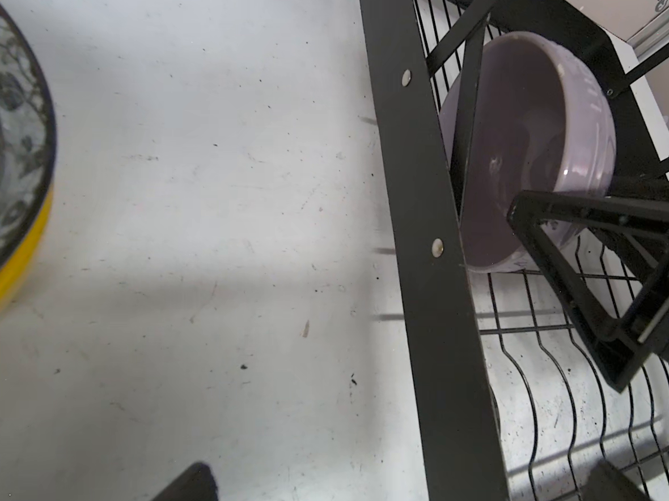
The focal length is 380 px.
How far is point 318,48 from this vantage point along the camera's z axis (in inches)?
10.70

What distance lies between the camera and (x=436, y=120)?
0.175 metres

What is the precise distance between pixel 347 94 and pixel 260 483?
0.221 metres

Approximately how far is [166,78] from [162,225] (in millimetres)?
78

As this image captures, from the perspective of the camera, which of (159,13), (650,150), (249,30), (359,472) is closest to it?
(359,472)

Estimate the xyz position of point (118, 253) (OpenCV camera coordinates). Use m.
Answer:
(-0.088, 0.001, 0.178)

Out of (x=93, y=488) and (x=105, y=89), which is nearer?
(x=93, y=488)

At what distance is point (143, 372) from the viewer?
0.544 feet

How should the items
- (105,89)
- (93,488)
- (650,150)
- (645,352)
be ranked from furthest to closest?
(650,150), (105,89), (93,488), (645,352)

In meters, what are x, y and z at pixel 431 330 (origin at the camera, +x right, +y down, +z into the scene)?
(0.044, 0.033, 0.164)

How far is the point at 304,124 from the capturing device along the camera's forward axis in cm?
24.3

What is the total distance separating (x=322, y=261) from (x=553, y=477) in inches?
7.75

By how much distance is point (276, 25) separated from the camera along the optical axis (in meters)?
0.263

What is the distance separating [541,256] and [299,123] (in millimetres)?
159

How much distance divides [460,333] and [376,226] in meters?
0.102

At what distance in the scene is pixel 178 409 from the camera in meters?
0.165

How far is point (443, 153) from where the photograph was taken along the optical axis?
16.9 centimetres

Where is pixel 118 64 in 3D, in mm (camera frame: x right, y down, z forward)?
(-102, -84, 209)

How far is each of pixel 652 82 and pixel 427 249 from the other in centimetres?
79.0

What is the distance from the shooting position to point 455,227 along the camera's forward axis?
157 millimetres

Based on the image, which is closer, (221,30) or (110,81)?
(110,81)

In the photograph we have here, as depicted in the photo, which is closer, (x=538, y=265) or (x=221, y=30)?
(x=538, y=265)

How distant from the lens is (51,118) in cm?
11.0
